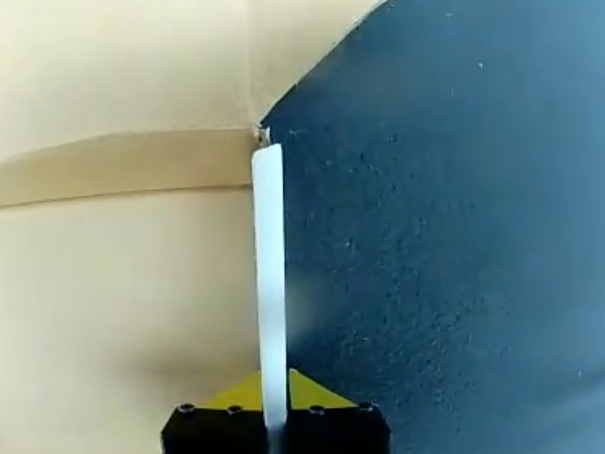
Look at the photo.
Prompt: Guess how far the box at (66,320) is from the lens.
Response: ~9.5 cm

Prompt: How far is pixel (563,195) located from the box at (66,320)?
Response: ~19.5 cm

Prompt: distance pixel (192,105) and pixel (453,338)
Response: ~11.3 cm

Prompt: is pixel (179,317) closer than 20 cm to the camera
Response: yep

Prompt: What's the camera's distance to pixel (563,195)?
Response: ~11.2 cm

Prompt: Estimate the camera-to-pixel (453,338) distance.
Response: ~10.6 cm

